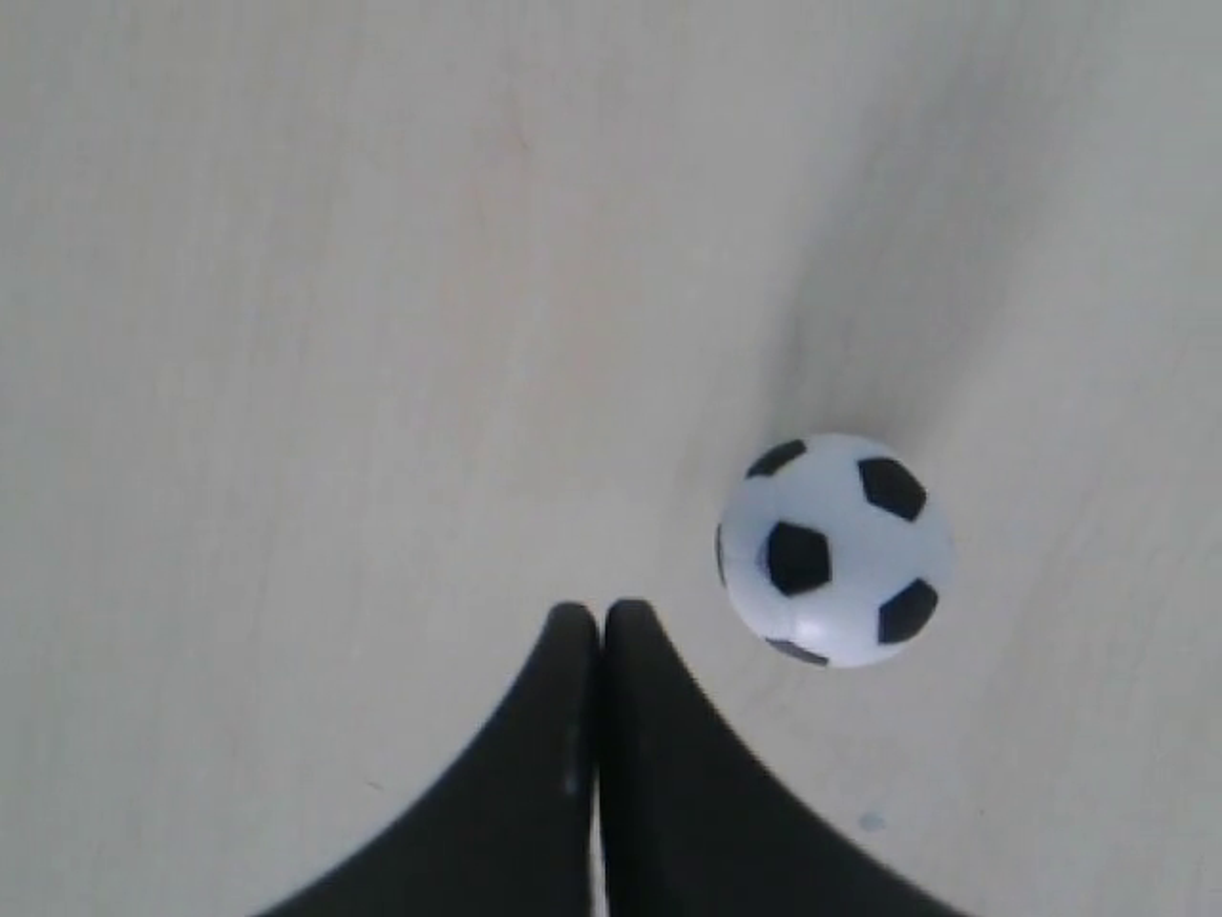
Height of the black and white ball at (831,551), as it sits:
36 millimetres
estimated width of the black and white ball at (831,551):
31 millimetres
